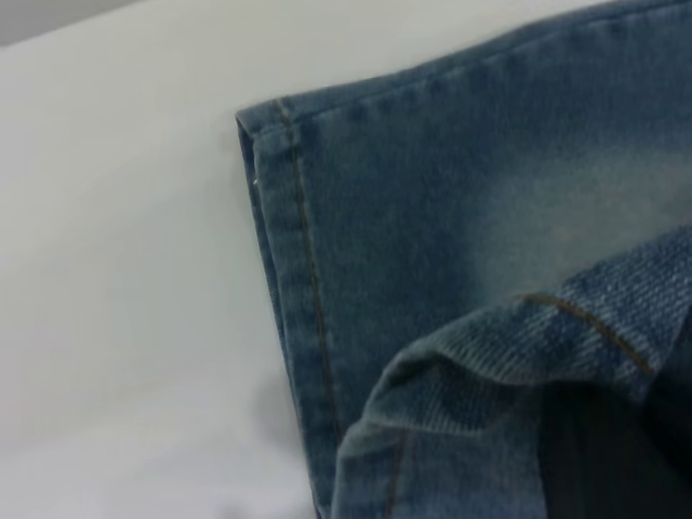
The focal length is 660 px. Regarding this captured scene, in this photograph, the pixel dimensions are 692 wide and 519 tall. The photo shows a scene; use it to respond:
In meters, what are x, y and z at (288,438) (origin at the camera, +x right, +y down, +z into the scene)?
(-0.025, 0.065, 0.253)

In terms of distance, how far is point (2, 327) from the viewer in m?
0.263

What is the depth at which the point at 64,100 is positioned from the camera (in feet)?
0.962

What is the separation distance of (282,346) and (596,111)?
0.170 metres

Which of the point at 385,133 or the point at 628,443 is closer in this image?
the point at 628,443

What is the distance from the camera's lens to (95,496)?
0.246 meters

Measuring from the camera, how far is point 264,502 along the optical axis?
24.6 centimetres

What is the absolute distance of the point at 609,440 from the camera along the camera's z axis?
9.9 centimetres

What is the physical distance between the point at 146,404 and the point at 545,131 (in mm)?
200

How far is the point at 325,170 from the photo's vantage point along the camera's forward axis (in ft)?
0.917

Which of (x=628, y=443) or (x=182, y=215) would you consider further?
(x=182, y=215)

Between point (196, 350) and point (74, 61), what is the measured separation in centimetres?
14.5

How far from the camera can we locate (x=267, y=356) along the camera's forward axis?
0.858 feet

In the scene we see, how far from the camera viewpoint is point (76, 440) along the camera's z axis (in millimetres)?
252

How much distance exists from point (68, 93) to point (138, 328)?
0.369 feet

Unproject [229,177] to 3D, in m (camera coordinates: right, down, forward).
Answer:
(-0.053, -0.038, 0.283)

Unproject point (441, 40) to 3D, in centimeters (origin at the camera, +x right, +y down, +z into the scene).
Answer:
(4.0, -10.4, 30.5)

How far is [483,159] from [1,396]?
0.215 metres

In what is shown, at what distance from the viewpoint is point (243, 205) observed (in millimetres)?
279

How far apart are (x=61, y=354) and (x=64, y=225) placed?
0.177ft
